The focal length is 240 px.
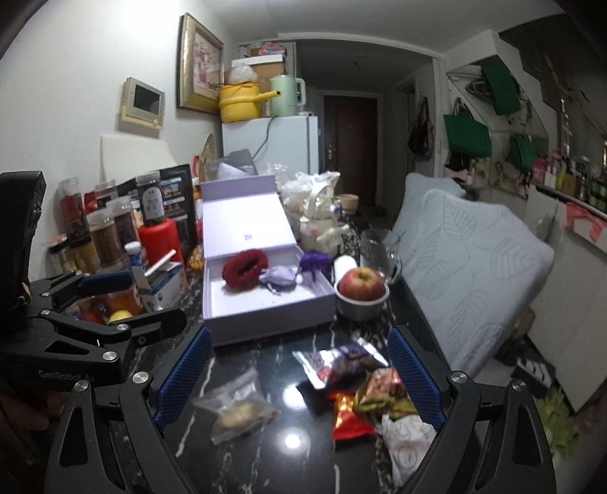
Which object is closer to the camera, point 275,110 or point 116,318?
point 116,318

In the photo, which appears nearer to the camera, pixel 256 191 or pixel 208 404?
pixel 208 404

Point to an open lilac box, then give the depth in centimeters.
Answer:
(266,316), 36.5 centimeters

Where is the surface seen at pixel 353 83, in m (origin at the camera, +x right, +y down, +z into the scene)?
(0.753, -2.435, 2.900)

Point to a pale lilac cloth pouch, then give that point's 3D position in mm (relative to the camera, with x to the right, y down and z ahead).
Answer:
[280,280], at (-48, 69, 491)

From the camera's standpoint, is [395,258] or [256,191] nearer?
[395,258]

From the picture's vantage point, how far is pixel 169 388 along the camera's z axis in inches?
2.56

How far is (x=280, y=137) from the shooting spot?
115.2cm

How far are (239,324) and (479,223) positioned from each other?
0.564 m

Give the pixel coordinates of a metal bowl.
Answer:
[362, 309]

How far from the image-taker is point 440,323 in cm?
46.1

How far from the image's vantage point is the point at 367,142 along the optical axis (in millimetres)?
3686

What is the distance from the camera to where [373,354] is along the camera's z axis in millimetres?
302

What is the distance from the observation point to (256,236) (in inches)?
22.97

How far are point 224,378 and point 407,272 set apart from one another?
22.15 inches

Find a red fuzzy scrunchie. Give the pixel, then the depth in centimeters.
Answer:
(245, 269), 50.3 centimeters

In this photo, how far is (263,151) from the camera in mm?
1179

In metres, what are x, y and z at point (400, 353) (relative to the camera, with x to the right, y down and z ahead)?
(0.046, 0.049, 0.097)

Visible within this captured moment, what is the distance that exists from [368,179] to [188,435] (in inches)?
164.48

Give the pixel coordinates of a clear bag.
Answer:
(239,409)

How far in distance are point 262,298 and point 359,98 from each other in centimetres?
404.4

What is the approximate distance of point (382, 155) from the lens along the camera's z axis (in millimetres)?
3676
